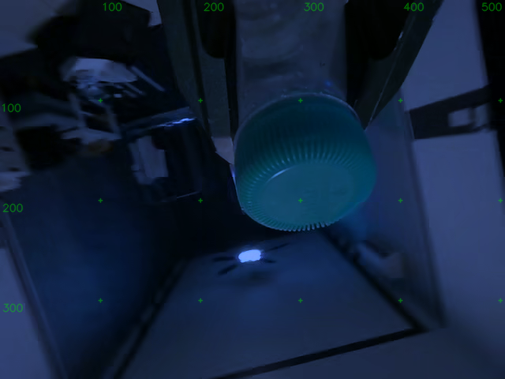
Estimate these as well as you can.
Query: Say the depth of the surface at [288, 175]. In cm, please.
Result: 7 cm
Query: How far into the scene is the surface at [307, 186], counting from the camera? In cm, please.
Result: 7 cm
